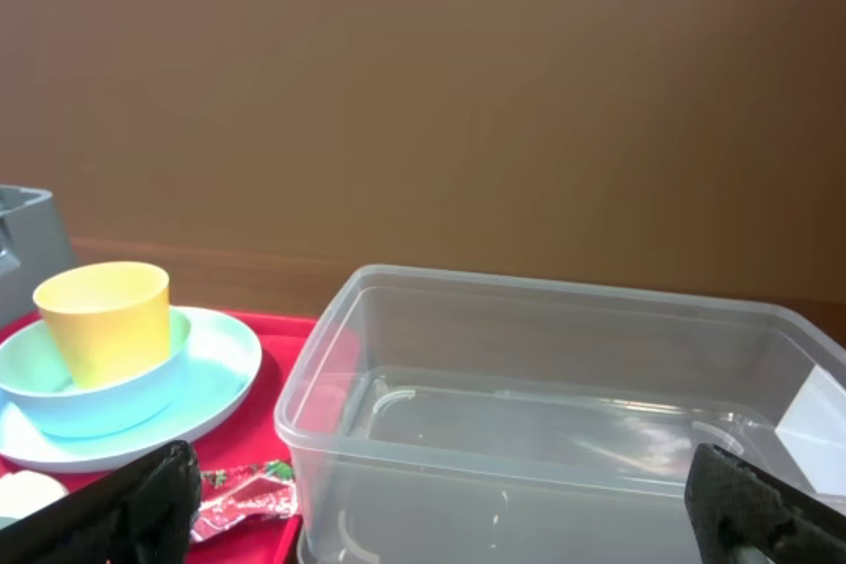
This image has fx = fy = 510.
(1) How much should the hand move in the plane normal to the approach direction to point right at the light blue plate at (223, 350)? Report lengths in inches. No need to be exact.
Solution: 7 inches left, 6 inches down.
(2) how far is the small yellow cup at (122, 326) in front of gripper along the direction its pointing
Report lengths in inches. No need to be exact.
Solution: 8 inches.
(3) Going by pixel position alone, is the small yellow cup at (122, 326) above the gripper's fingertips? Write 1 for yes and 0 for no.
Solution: 1.
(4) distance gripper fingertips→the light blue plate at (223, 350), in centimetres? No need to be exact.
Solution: 37 centimetres.
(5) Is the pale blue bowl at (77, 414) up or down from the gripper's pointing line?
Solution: Down.
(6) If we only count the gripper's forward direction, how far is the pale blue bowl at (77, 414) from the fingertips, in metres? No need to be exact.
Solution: 0.17 metres.
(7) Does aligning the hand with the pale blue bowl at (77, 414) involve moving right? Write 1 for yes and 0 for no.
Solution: 0
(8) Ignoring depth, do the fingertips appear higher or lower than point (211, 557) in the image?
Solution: Higher.
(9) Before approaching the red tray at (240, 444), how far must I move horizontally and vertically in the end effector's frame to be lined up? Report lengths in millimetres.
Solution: 136 millimetres left, 167 millimetres down.
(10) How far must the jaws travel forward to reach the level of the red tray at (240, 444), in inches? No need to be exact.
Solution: 7 inches.
